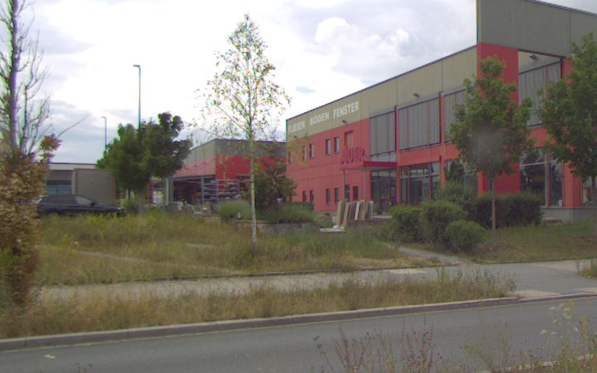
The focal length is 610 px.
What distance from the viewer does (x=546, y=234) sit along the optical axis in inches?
874

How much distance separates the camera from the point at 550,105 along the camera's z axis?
75.4ft

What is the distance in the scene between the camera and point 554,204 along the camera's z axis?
107 ft

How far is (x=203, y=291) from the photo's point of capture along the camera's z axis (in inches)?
455

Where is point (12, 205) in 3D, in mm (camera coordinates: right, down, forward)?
(-3798, 260, 9220)

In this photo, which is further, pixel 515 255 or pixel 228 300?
pixel 515 255

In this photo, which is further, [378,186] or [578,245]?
[378,186]

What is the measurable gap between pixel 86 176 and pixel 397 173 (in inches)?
882

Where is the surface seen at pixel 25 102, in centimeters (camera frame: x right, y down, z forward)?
(-363, -109, 925)

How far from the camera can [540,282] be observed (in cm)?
1212

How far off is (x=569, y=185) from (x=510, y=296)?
2398 centimetres

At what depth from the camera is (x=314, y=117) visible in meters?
66.1

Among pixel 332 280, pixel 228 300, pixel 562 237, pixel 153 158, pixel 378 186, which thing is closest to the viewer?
pixel 228 300

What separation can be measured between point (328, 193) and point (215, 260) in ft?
151

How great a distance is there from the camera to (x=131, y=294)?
10746 mm

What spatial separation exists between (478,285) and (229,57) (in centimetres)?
973

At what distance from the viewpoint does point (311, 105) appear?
66658mm

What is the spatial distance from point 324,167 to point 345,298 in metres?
53.8

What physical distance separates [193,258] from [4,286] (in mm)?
8217

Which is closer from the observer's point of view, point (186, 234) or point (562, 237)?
point (562, 237)

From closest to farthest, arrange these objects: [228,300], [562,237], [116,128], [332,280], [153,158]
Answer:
[228,300], [332,280], [562,237], [153,158], [116,128]

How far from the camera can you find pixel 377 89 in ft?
173

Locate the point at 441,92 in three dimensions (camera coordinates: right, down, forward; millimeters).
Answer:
(10295, -6532, 43293)
